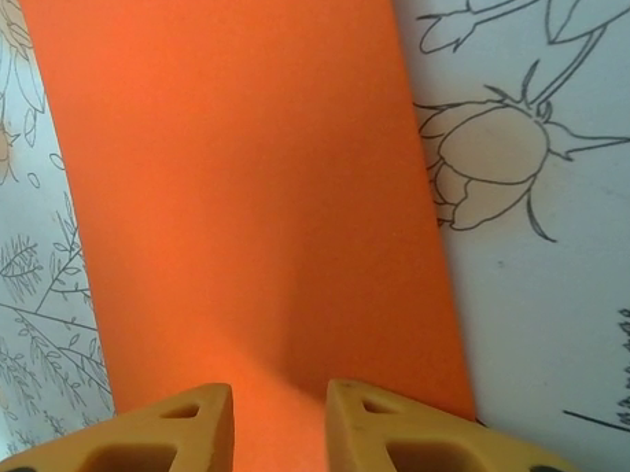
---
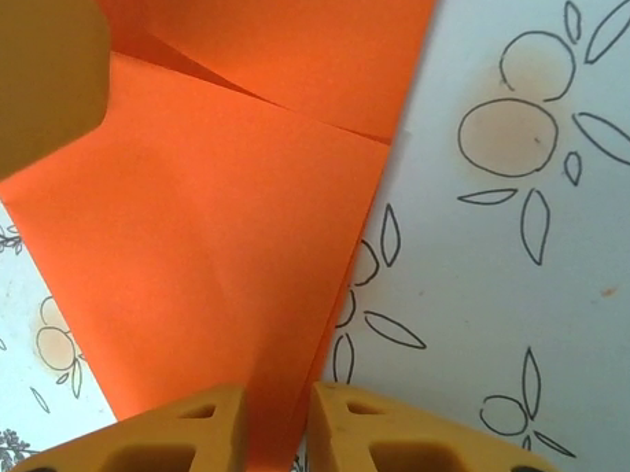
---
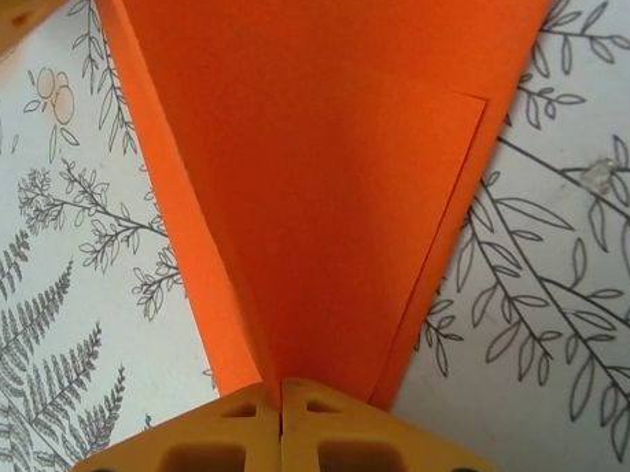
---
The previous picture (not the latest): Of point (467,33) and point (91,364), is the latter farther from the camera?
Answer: yes
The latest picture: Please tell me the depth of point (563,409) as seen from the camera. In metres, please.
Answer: The camera depth at point (563,409) is 0.074 m.
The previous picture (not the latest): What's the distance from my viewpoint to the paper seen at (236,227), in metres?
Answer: The depth of the paper seen at (236,227) is 0.089 m.
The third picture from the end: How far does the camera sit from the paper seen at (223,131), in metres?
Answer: The paper seen at (223,131) lies at roughly 0.094 m from the camera.
